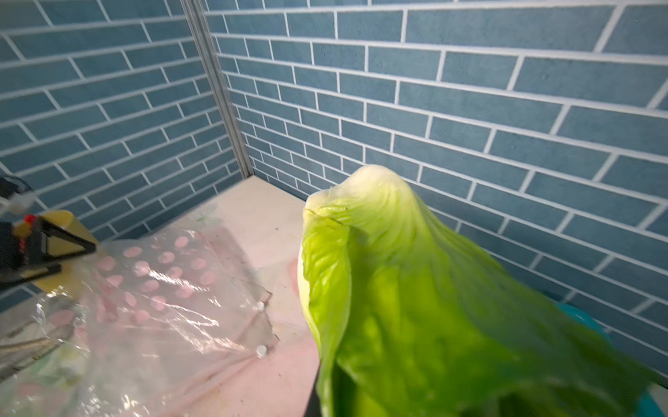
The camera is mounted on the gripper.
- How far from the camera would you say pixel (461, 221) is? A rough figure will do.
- Judging by eye, pixel (461, 221) is 43 cm from the camera.
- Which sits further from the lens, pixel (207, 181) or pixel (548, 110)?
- For pixel (548, 110) versus pixel (207, 181), the deeper object is pixel (207, 181).
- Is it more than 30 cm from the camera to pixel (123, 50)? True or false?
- True
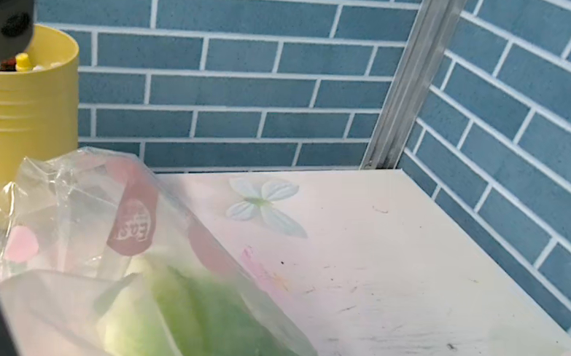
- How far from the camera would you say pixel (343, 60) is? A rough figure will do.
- Judging by eye, pixel (343, 60) is 66 cm from the camera.
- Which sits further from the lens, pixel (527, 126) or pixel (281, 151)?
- For pixel (281, 151) versus pixel (527, 126), the deeper object is pixel (281, 151).
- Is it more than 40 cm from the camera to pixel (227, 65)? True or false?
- True
